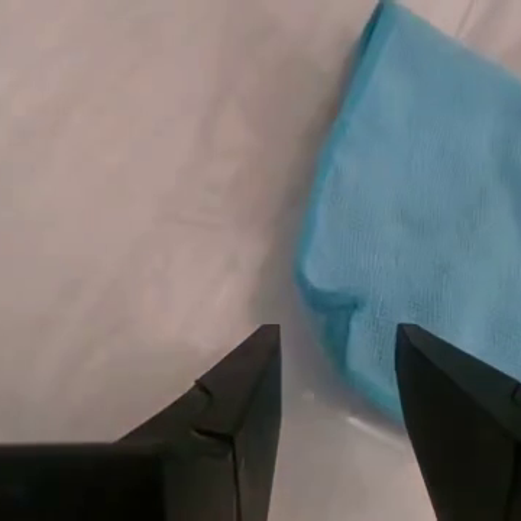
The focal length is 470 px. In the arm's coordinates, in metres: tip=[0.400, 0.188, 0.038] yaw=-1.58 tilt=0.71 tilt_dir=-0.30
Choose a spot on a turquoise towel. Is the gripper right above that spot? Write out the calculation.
Turquoise towel: pixel (501, 232)
Going straight down, the gripper lands at: (294, 362)
Error right in the image ~ 0.081 m
Error up in the image ~ 0.051 m
Image right, in the arm's axes = (cos(yaw), sin(yaw)) = (cos(-1.58), sin(-1.58)) = (-0.009, -1.000)
Image up, in the arm's axes = (-sin(yaw), cos(yaw)) = (1.000, -0.009)
Move = error right * image right + error up * image up = 0.081 * (-0.009, -1.000) + 0.051 * (1.000, -0.009) = (0.050, -0.081) m
New position = tip + move = (0.400, 0.188) + (0.050, -0.081) = (0.450, 0.107) m
Distance to move = sqrt(0.050**2 + (-0.081)**2) = 0.095 m
Lined up (within 0.02 m)? 0.095 >= 0.02, so no
